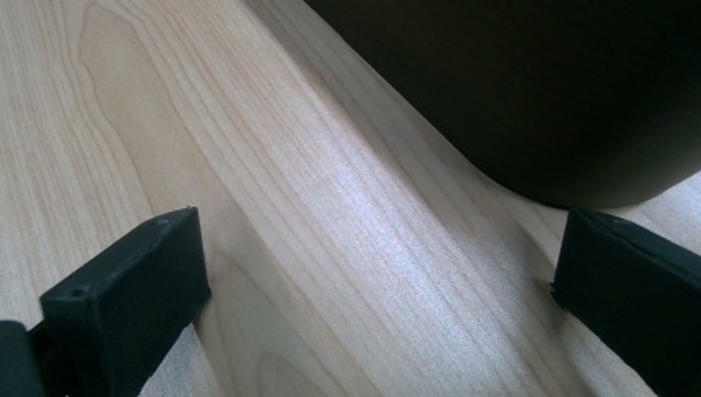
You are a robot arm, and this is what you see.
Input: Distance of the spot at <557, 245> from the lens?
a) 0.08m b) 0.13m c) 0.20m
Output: b
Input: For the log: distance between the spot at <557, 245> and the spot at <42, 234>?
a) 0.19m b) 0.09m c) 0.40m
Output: a
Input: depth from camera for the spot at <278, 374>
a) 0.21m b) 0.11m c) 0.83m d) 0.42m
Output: b
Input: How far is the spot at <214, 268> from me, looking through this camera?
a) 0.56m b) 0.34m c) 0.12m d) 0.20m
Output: c
